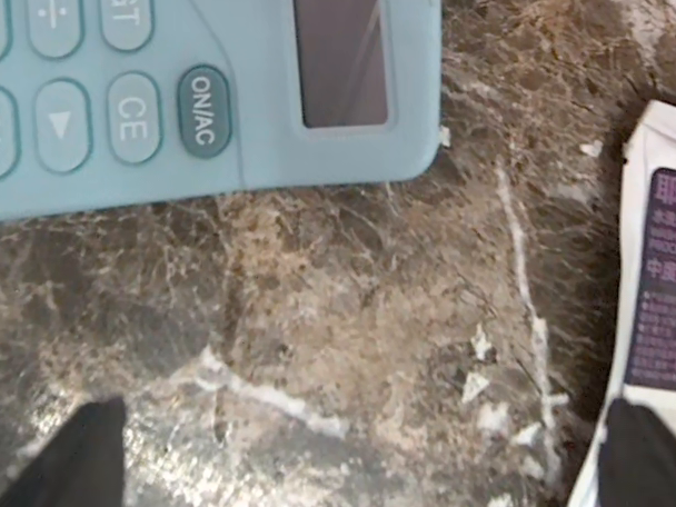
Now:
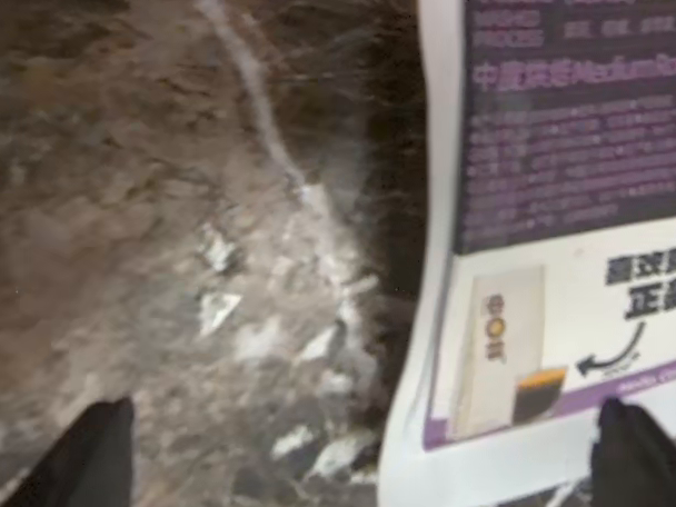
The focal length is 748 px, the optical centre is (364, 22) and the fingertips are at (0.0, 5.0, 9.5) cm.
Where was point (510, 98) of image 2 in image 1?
[668, 285]
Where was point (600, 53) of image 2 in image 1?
out of view
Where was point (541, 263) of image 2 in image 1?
out of view
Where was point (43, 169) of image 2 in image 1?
[406, 264]
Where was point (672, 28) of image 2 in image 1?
out of view
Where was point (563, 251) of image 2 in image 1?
out of view
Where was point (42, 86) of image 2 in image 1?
[416, 217]
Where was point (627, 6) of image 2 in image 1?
out of view
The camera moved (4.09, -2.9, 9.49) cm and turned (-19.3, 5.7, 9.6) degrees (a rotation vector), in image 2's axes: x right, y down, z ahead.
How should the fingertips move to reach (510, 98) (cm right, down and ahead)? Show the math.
Match in image 1: (668, 285)
Lens distortion: small, but non-square pixels can throw off triangulation
Estimated depth ~ 12.2 cm
Right of the camera = (x - centre x) * depth / focal length = (510 - 364) * 12.2 / 748 = 2.4 cm
Down from the camera = (y - centre y) * depth / focal length = (98 - 22) * 12.2 / 748 = 1.2 cm
From the fingertips = (right, down, depth) - fingertips = (2.4, 1.2, 12.2) - (0.0, 5.0, 9.5) = (2.4, -3.8, 2.7) cm
Between the fingers? no
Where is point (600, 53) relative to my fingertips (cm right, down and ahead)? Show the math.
Match in image 1: out of view, so can't triangulate
Estimated depth ~ 12.7 cm
Right of the camera = (x - centre x) * depth / focal length = (600 - 364) * 12.7 / 748 = 4.0 cm
Down from the camera = (y - centre y) * depth / focal length = (53 - 22) * 12.7 / 748 = 0.5 cm
From the fingertips = (right, down, depth) - fingertips = (4.0, 0.5, 12.7) - (0.0, 5.0, 9.5) = (4.0, -4.5, 3.2) cm
Between the fingers? no
